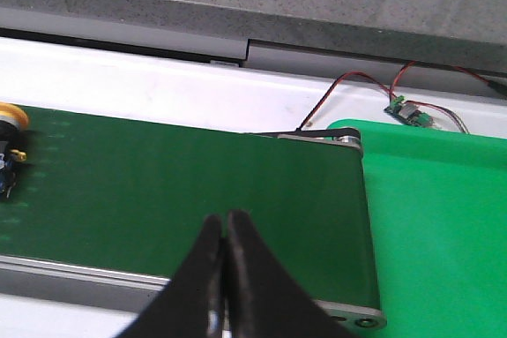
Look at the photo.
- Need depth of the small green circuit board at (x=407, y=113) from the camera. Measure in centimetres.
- 52.3 cm
